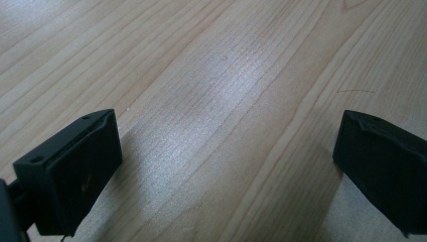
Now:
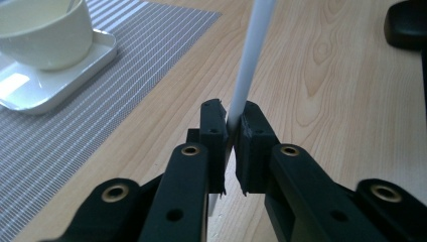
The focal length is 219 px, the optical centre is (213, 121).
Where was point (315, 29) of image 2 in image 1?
out of view
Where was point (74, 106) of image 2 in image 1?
out of view
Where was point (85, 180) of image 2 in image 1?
out of view
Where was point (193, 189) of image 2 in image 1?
on the gripper
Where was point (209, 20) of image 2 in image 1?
out of view
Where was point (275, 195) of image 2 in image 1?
on the gripper
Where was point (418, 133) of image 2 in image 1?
out of view
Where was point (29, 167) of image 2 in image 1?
out of view
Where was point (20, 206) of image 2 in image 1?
out of view
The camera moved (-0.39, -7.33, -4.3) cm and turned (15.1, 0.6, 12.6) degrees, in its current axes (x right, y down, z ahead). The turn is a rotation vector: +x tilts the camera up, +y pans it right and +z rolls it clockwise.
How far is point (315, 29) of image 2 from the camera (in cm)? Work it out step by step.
In image 1: out of view, so can't triangulate
Depth: about 30.2 cm
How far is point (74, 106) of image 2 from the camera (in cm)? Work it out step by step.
In image 1: out of view, so can't triangulate
Depth: about 24.9 cm
